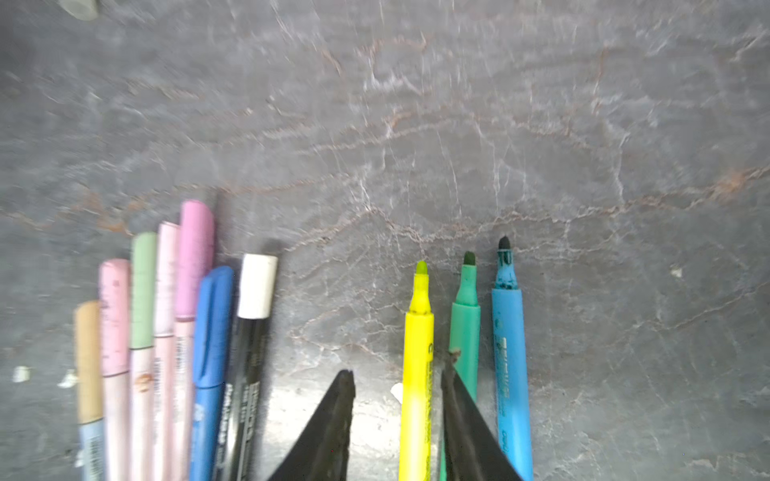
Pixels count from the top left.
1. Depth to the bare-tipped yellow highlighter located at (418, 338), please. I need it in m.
0.137 metres
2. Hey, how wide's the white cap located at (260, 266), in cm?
1.7 centimetres
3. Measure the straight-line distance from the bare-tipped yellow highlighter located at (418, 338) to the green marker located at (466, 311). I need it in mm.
27 millimetres
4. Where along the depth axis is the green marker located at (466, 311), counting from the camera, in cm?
13.8 centimetres
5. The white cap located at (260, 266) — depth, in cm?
14.5 centimetres
